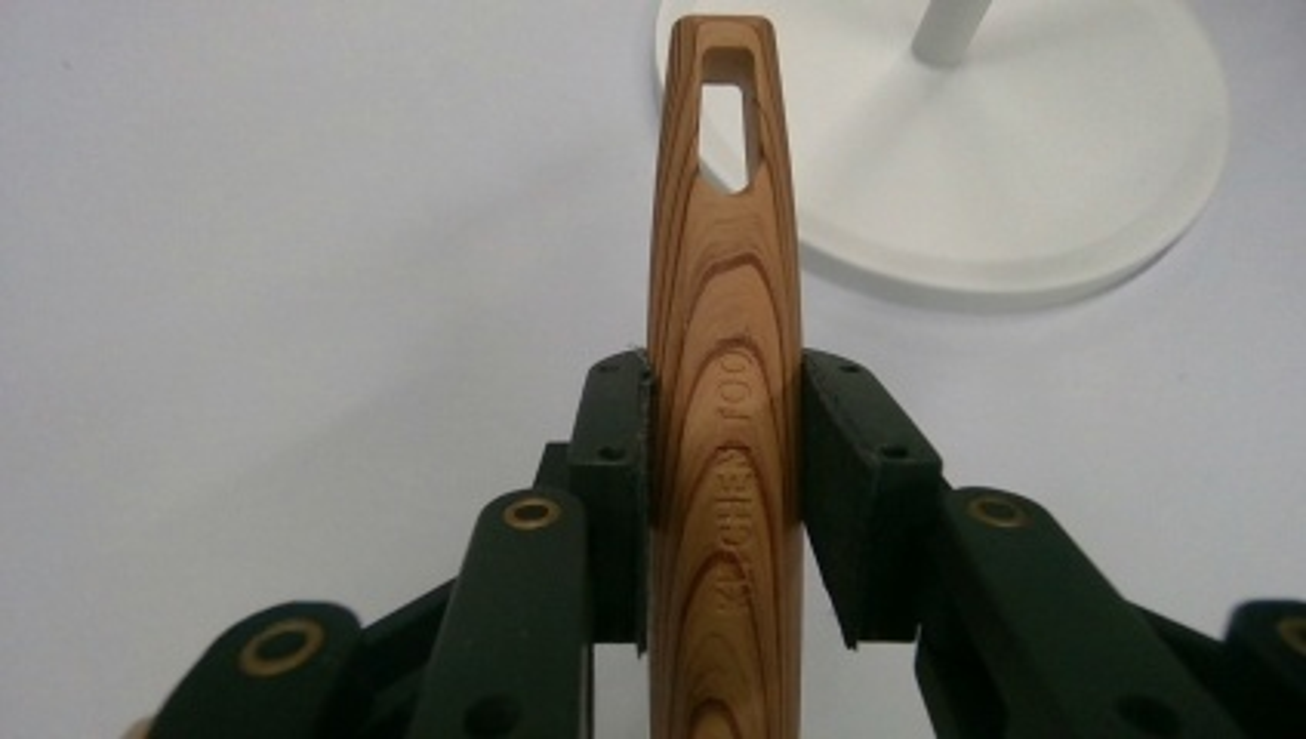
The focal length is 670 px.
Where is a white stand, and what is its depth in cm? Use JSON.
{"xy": [1008, 152], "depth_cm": 23.2}
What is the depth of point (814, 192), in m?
0.221
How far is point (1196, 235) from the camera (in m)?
0.225
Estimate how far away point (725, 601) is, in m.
0.087
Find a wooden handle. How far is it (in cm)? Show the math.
Pixel: (722, 297)
Edges: (657, 377), (796, 377)
Apparent size = 796 - 657 = 139 px
True size: about 2.0 cm
Depth = focal length * true size / apparent size = 670 * 2.0 / 139 = 9.6 cm
